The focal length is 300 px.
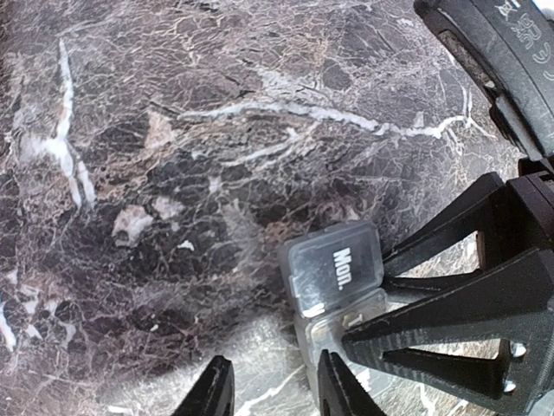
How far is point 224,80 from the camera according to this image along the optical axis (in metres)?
0.112

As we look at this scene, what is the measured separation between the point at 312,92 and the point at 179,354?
12.6cm

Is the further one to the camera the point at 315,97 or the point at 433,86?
the point at 433,86

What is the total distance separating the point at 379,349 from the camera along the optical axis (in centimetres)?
9.0

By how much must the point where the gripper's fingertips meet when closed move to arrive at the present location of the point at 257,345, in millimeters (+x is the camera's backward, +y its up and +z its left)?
(-26, -4, 8)

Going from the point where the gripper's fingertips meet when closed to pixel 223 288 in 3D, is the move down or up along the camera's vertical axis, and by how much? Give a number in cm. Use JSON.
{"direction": "up", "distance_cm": 2.3}

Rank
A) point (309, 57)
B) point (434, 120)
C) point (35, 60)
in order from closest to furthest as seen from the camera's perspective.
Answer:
point (35, 60)
point (309, 57)
point (434, 120)

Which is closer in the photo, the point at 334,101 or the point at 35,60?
the point at 35,60

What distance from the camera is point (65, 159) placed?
9.1cm

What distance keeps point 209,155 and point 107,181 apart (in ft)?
0.132

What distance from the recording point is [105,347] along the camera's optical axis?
9.6 centimetres

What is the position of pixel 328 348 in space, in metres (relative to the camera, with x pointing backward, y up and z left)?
(-0.104, -0.054, -0.023)

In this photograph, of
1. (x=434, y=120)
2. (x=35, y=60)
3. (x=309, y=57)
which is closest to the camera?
(x=35, y=60)

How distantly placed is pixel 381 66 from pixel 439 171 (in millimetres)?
70

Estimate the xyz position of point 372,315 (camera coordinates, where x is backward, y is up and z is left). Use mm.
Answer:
(-110, -43, -42)

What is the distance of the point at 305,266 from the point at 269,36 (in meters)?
0.100

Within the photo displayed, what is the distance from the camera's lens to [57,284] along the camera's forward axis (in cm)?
9.0

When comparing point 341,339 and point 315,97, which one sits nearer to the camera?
point 341,339

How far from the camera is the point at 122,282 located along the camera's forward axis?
100 mm

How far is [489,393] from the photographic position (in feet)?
0.235

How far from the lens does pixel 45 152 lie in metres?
0.088

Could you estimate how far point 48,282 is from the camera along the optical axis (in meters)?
0.089

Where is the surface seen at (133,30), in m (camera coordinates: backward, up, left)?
(-0.098, 0.073, 0.056)

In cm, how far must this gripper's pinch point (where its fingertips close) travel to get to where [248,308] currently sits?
3.0

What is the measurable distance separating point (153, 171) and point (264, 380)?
10.2 cm

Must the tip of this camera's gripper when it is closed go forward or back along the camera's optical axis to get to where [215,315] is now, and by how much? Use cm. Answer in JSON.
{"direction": "forward", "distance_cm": 2.0}

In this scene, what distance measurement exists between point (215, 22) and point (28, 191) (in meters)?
0.103
